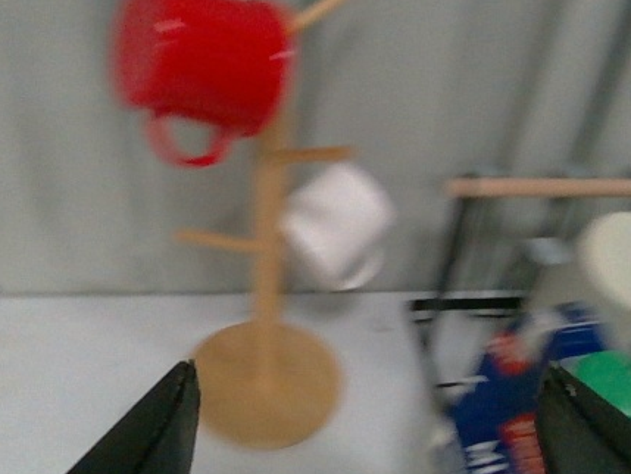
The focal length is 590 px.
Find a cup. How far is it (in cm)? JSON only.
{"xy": [203, 53], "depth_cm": 27.2}
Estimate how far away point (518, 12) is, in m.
0.410
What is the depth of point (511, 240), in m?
0.509
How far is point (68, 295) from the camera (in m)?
0.529
